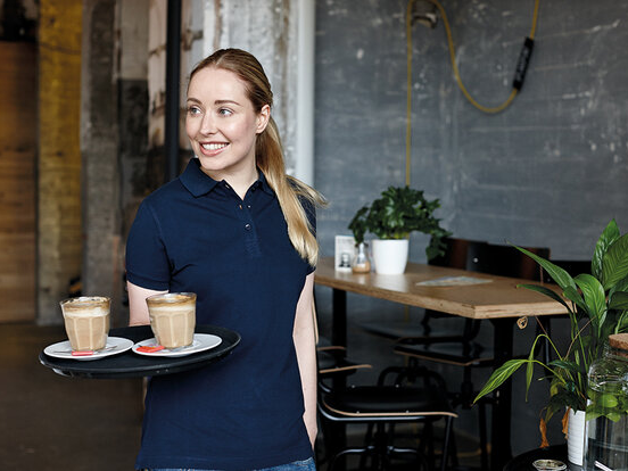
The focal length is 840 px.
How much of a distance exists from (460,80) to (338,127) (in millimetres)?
827

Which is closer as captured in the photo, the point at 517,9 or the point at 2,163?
the point at 517,9

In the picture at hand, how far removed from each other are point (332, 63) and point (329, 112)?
0.29 meters

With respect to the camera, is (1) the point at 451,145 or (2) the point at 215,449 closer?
(2) the point at 215,449

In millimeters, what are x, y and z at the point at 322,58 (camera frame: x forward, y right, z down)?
(4926, 50, -1032)

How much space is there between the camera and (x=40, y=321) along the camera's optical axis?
852 centimetres

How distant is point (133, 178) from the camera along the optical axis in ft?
21.0

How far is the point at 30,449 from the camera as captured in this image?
177 inches

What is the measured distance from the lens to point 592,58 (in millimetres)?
4216

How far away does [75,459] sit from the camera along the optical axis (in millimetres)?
4365

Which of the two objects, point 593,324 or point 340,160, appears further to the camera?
point 340,160

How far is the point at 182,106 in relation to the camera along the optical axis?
4527 millimetres

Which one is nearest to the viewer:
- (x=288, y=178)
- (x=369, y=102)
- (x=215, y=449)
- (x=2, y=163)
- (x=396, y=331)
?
(x=215, y=449)

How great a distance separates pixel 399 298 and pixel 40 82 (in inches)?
241

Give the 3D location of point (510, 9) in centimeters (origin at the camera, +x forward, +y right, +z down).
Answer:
(475, 111, -127)

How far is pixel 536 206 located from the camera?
15.1 ft

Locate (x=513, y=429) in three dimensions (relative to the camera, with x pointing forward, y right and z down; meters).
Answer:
(4.36, 1.03, 1.00)

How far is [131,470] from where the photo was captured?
13.8 feet

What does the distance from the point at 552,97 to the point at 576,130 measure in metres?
0.26

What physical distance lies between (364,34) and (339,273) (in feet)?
5.70

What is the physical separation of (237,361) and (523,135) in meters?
3.34

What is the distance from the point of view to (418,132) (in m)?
5.20

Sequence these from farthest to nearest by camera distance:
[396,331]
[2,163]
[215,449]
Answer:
[2,163], [396,331], [215,449]
